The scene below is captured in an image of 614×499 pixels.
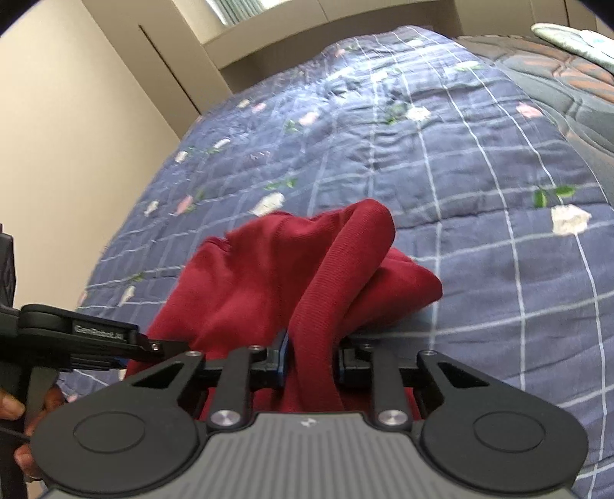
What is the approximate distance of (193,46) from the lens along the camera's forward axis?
3.883 feet

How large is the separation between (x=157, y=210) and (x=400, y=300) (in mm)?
611

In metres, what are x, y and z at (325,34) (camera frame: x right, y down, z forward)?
(0.100, -1.458, 1.341)

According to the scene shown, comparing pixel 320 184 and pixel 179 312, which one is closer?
pixel 179 312

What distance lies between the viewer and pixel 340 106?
0.478 meters

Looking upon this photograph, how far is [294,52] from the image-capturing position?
4.853 feet

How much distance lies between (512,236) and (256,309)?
8.40 inches

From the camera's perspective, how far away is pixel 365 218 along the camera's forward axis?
0.407 feet

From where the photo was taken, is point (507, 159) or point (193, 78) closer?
point (507, 159)

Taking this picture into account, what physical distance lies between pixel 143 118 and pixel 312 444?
2044mm

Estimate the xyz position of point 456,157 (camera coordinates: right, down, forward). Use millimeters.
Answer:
(165, -123, 273)

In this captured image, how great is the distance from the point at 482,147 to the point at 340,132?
0.221 metres

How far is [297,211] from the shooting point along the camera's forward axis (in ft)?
1.084

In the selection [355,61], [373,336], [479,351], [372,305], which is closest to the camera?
[372,305]

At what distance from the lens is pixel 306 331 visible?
0.356ft

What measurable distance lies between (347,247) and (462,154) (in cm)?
25.0

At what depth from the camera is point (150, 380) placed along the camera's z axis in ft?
0.232

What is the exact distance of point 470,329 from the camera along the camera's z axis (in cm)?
17.4

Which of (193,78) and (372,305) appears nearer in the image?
(372,305)

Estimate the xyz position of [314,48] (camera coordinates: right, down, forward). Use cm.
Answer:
(2.6, -141.1, 143.8)

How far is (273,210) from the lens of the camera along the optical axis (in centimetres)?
36.8

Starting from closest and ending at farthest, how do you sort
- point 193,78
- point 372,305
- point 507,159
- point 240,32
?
point 372,305, point 507,159, point 240,32, point 193,78

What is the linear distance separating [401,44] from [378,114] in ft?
1.607
